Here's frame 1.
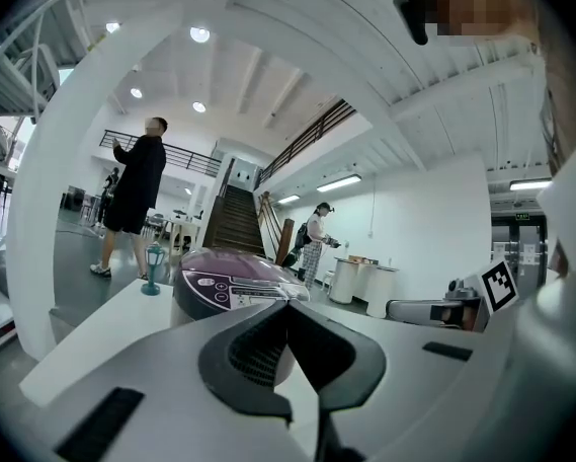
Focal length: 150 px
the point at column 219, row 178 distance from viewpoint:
235 centimetres
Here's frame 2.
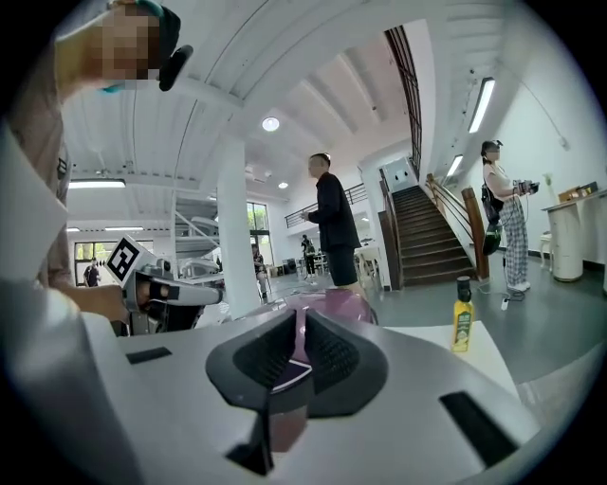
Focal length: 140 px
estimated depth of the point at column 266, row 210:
826 centimetres
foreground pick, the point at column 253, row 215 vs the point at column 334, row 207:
The point at column 334, row 207
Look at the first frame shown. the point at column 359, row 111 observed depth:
137 centimetres
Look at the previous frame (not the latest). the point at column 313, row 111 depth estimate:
534 centimetres
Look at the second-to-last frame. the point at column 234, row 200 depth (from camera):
516 centimetres
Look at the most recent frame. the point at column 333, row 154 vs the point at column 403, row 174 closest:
The point at column 403, row 174
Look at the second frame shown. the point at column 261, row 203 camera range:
817 centimetres
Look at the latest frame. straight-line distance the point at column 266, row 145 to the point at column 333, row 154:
356 centimetres
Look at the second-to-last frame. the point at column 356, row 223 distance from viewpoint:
309 centimetres
